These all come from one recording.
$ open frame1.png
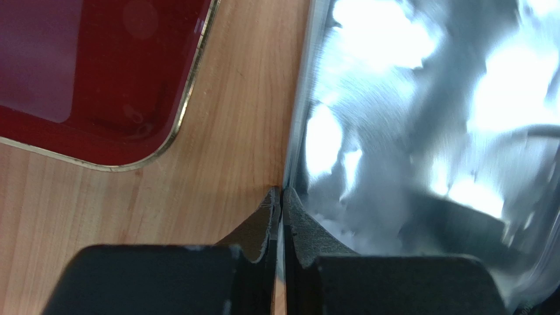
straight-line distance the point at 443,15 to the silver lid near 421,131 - 0.057m.
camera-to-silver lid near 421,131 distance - 0.153m.
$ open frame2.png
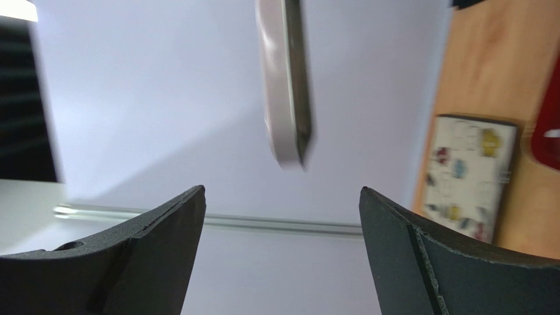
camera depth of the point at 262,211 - 0.775m.
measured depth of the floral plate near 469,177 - 0.451m.
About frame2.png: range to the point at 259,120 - 0.700m.
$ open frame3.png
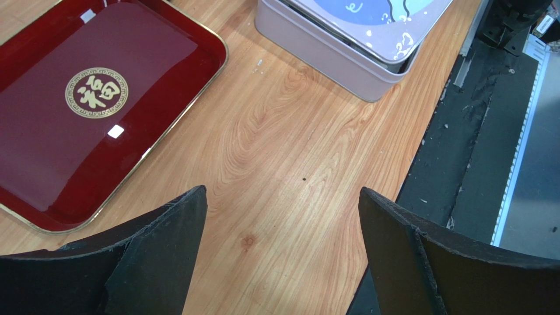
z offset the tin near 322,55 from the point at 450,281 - 0.245m.
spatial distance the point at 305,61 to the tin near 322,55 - 0.028m.
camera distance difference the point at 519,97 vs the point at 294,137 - 0.080m.
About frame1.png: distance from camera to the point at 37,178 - 0.136m.
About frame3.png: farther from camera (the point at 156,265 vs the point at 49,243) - The point at 49,243.
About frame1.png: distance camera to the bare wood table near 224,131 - 0.142m.
